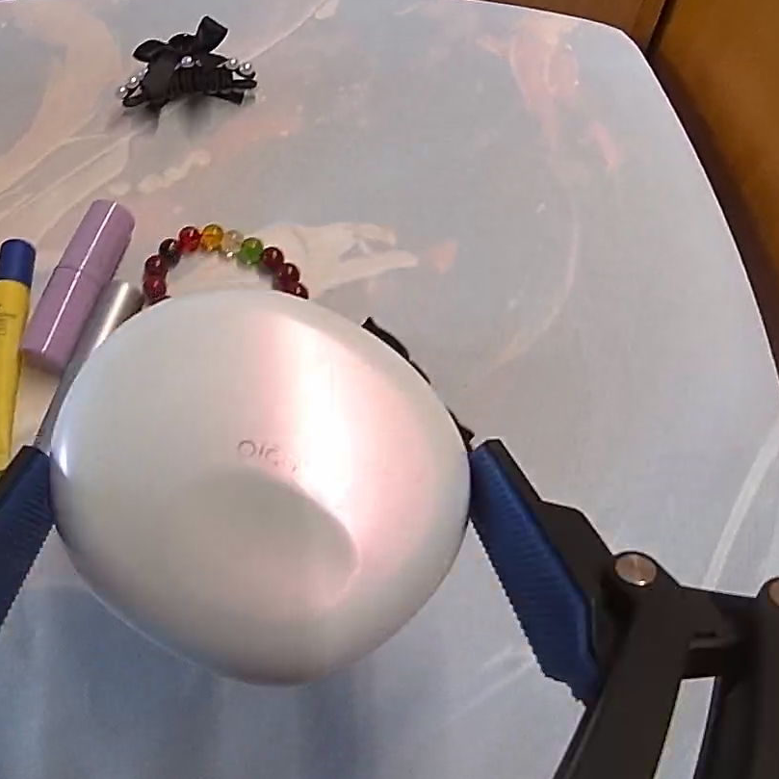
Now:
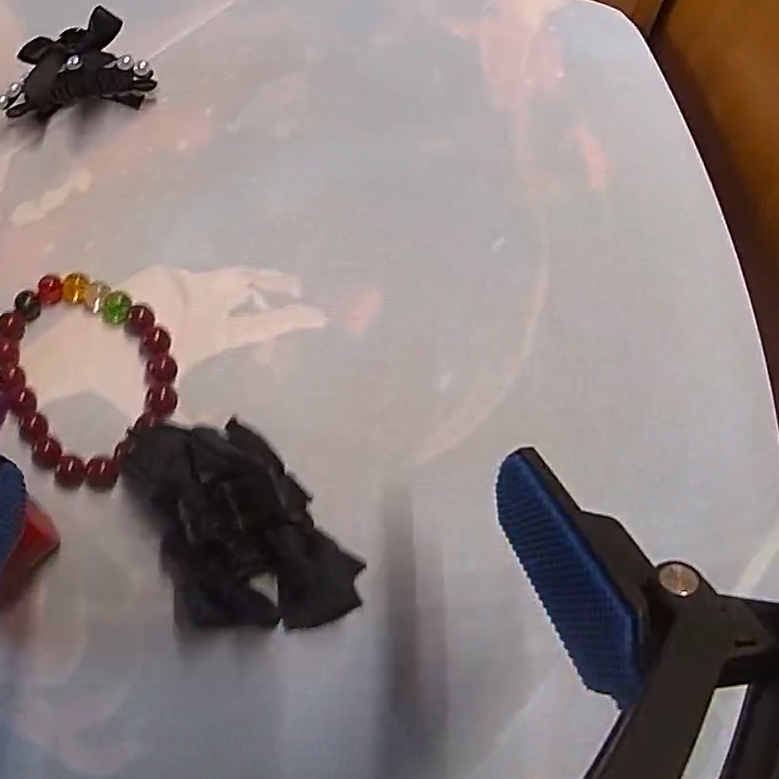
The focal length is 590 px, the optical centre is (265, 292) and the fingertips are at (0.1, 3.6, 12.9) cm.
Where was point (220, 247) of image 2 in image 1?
[328, 209]
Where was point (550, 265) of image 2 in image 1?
[580, 225]
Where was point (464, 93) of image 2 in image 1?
[502, 97]
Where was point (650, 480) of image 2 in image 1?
[672, 378]
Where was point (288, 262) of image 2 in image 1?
[383, 219]
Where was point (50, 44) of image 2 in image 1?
[161, 46]
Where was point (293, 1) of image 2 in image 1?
[354, 21]
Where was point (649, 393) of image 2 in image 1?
[664, 317]
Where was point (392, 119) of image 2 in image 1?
[449, 116]
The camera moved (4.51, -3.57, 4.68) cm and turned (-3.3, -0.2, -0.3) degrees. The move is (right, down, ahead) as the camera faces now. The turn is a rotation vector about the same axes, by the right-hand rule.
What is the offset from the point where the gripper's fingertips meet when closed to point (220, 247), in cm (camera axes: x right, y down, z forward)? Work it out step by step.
Match in image 1: (328, 209)
Lens distortion: small
Without the rotation = (328, 209) rotated by (3.3, 0.2, 0.3) degrees = (331, 174)
Shift in x = 331 − 220 = 111 px
Pixels from centre = 331 − 265 = 66 px
Depth = (focal length × move right − pixels from centre × move ahead) / shift = (590 × 4.51 − 66 × 4.68) / 111 = (2660.9 − 308.88) / 111 = 2352.02 / 111 = 21.2 cm
Right of the camera = (x − centre x) × depth / focal length = (220 − 265) × 21.2 / 590 = -1.6 cm
Down from the camera = (y − centre y) × depth / focal length = (247 − 292) × 21.2 / 590 = -1.6 cm
From the fingertips = (right, down, depth) − fingertips = (-1.6, -1.6, 21.2) − (0.1, 3.6, 12.9) = (-1.7, -5.2, 8.3) cm
Is that point where the fingertips would close? no
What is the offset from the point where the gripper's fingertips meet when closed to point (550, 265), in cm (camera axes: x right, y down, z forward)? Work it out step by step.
Match in image 1: (580, 225)
Lens distortion: too large to triangulate
Depth ≈ 20.2 cm
Right of the camera ≈ 10.6 cm
Down from the camera ≈ -1.0 cm
From the fingertips = (right, down, depth) − fingertips = (10.6, -1.0, 20.2) − (0.1, 3.6, 12.9) = (10.5, -4.6, 7.3) cm
Is that point where the fingertips would close? no
